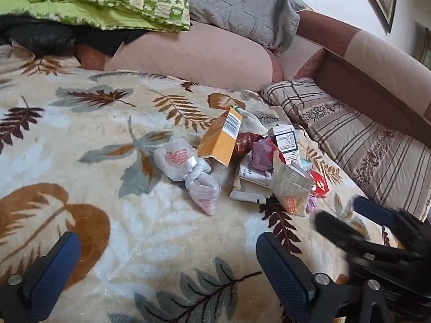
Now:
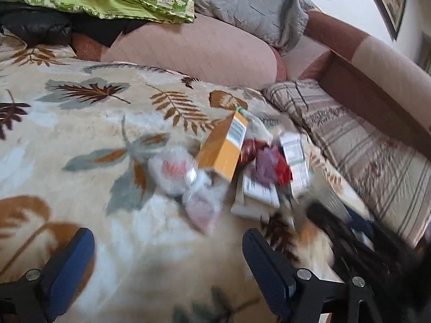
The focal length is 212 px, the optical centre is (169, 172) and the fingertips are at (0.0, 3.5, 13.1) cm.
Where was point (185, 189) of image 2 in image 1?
[187, 175]
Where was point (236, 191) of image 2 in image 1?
[234, 178]
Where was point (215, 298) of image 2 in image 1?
[218, 268]
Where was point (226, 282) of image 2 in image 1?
[228, 255]
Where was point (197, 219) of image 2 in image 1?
[199, 201]
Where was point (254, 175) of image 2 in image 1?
[251, 165]
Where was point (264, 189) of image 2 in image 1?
[259, 175]
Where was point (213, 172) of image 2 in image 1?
[211, 159]
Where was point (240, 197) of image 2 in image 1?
[237, 182]
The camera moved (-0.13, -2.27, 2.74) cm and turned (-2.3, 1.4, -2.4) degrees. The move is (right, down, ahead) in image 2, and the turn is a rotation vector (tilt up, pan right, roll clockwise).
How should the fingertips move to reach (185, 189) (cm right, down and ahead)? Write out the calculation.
In image 1: (187, 175)
Lens distortion: small
With the camera's turn undone = (187, 175) rotated by (2.3, -1.4, 2.4) degrees = (182, 167)
Shift in y = 167 − 189 = -22 px
Pixels from centre = 167 − 172 = -5 px
Depth = (focal length × move down − pixels from centre × move ahead) ÷ shift = (212 × (-2.27) − (-5) × 2.74) ÷ (-22) = (-481.24 − (-13.7)) ÷ (-22) = -467.54 ÷ (-22) = 21.3 cm
Right of the camera = (x − centre x) × depth ÷ focal length = (185 − 169) × 21.3 ÷ 212 = 1.6 cm
Down from the camera = (y − centre y) × depth ÷ focal length = (189 − 172) × 21.3 ÷ 212 = 1.7 cm
Offset = (right, down, depth) − fingertips = (1.6, 1.7, 21.3) − (0.0, 3.5, 13.1) = (1.6, -1.8, 8.2) cm
Would closing now pinch that exact spot? no
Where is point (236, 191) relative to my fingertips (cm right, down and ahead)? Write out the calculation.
In image 1: (234, 178)
Lens distortion: small
With the camera's turn undone = (234, 178) rotated by (2.3, -1.4, 2.4) degrees = (228, 172)
Shift in y = 172 − 191 = -19 px
Pixels from centre = 172 − 172 = 0 px
Depth = (focal length × move down − pixels from centre × move ahead) ÷ shift = (212 × (-2.27) − 0 × 2.74) ÷ (-19) = (-481.24 − 0) ÷ (-19) = -481.24 ÷ (-19) = 25.3 cm
Right of the camera ≈ 8.4 cm
Down from the camera ≈ 2.4 cm
Offset = (right, down, depth) − fingertips = (8.4, 2.4, 25.3) − (0.0, 3.5, 13.1) = (8.4, -1.1, 12.2) cm
Would closing now pinch that exact spot? no
